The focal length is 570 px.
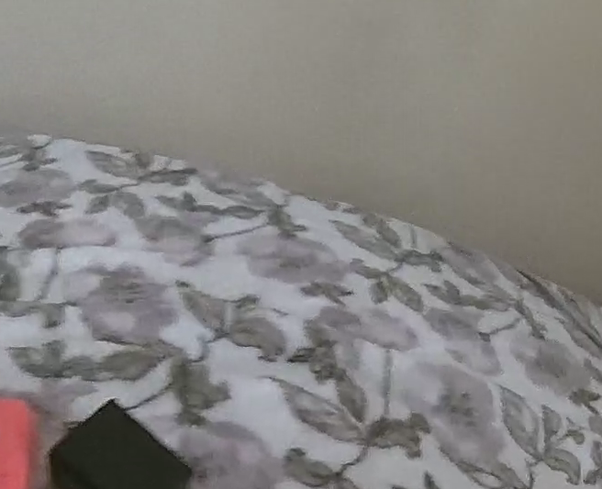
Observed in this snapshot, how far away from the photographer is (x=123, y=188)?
0.413m

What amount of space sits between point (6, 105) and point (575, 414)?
21.00 inches

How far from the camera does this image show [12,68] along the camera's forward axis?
45.3 cm

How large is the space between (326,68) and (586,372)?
0.311m

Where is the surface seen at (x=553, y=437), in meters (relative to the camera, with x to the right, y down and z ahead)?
(0.168, 0.109, 0.323)

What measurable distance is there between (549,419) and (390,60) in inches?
11.58

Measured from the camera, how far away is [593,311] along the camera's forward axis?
483 millimetres

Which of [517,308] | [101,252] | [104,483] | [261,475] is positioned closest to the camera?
[104,483]

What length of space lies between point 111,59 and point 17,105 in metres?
0.102

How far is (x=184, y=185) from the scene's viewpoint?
436 millimetres

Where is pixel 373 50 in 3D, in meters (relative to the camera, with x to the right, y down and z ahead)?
(0.064, -0.161, 0.447)

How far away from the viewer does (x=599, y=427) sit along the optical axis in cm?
35.2

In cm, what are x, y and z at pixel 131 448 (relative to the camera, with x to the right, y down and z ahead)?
(-6.8, 8.2, 20.9)

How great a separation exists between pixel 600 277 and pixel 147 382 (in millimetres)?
470

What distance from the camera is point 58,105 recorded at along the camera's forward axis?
0.470 meters

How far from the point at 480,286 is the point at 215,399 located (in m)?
0.256

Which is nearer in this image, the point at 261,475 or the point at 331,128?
the point at 261,475

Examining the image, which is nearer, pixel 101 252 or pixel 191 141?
pixel 101 252

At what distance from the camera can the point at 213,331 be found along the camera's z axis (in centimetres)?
30.7

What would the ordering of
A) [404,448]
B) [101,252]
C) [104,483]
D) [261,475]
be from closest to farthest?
[104,483], [261,475], [404,448], [101,252]

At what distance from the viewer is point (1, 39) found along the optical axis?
17.28 inches

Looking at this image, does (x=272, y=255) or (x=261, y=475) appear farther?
(x=272, y=255)

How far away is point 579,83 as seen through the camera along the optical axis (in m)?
0.441
